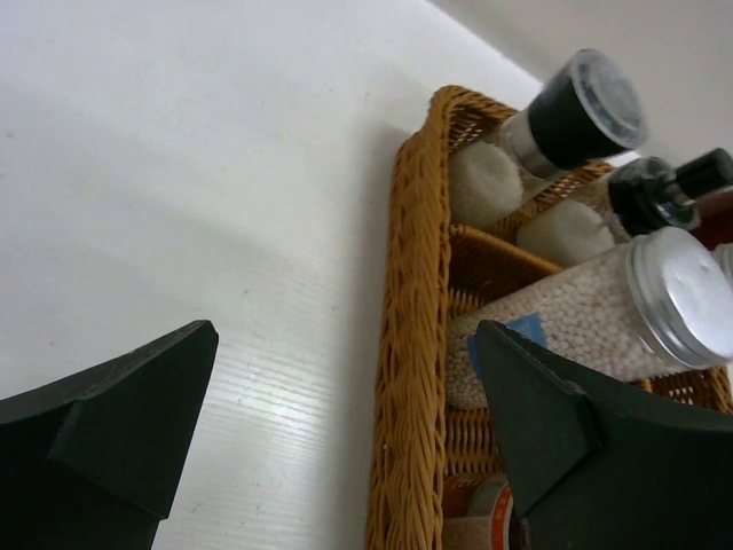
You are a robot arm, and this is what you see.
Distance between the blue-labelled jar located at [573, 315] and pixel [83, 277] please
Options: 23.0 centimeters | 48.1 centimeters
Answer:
23.0 centimeters
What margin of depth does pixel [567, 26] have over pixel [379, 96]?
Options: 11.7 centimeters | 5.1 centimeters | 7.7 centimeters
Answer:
11.7 centimeters
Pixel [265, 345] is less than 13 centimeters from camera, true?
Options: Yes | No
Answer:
No
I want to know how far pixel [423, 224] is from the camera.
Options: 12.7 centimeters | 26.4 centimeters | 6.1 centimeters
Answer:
26.4 centimeters
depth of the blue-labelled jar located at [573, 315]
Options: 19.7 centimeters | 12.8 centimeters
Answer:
19.7 centimeters
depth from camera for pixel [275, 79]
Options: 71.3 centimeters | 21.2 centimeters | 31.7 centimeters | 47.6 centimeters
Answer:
31.7 centimeters
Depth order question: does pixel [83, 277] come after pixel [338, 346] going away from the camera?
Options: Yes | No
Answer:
No
